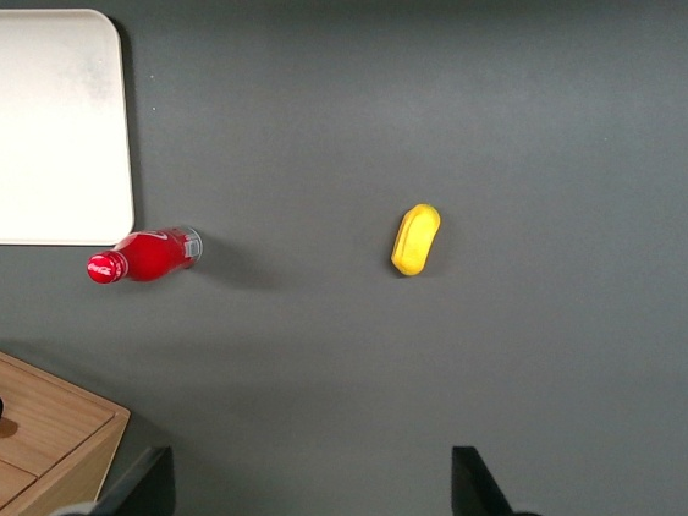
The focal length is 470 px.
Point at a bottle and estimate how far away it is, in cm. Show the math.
Pixel: (148, 256)
Opposite edges: (141, 231), (147, 281)
Apparent size = sqrt((147 - 141)^2 + (281 - 231)^2) = 50 px
Actual size ≈ 5.2 cm
Distance = focal length * actual size / apparent size = 470 * 5.2 / 50 = 48.9 cm
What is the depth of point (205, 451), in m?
0.638
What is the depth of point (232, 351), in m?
0.610
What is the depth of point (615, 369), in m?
0.598
